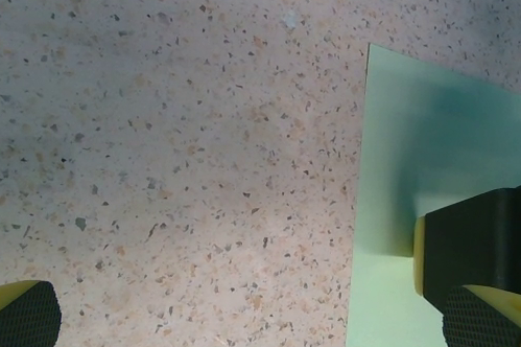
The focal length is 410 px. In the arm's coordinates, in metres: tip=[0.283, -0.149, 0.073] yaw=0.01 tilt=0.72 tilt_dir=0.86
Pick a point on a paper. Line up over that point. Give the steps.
Paper: pixel (448, 137)
Spot straight below the gripper: (164, 253)
Error right in the picture ~ 0.162 m
Error up in the picture ~ 0.049 m
Picture right, in the arm's axes = (cos(yaw), sin(yaw)) = (cos(0.01), sin(0.01)) = (1.000, 0.010)
Picture up, in the arm's axes = (-sin(yaw), cos(yaw)) = (-0.010, 1.000)
Move = error right * picture right + error up * picture up = 0.162 * (1.000, 0.010) + 0.049 * (-0.010, 1.000) = (0.162, 0.051) m
New position = tip + move = (0.283, -0.149) + (0.162, 0.051) = (0.445, -0.098) m
Length of the move = sqrt(0.162**2 + 0.051**2) = 0.170 m
Lined up already (within 0.02 m)? 0.170 >= 0.02, so no
